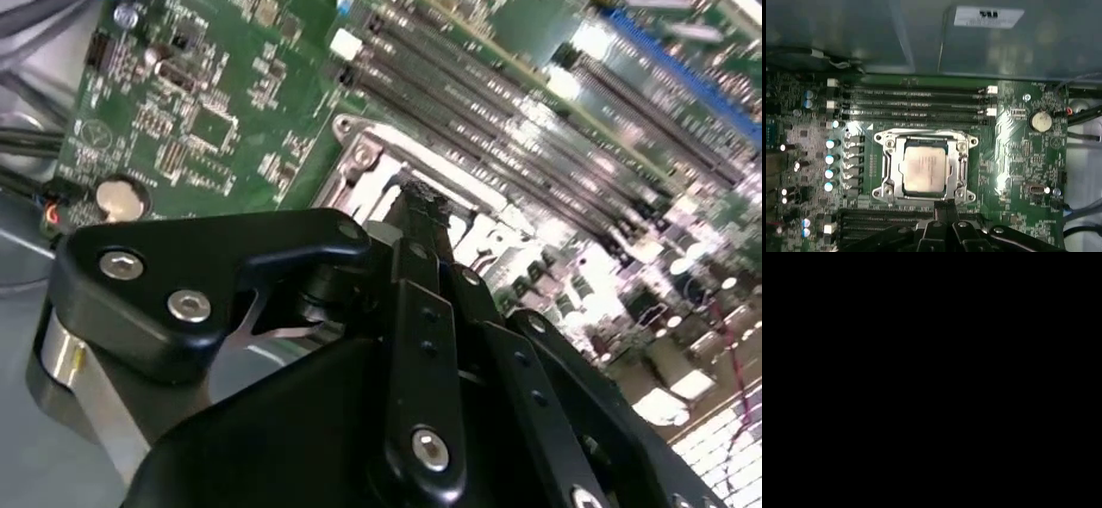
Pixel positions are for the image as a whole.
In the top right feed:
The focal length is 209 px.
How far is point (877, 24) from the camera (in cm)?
11.2
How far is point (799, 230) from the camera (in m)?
0.205
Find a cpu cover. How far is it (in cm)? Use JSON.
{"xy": [961, 170], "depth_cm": 20.2}
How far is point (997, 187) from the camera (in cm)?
20.9
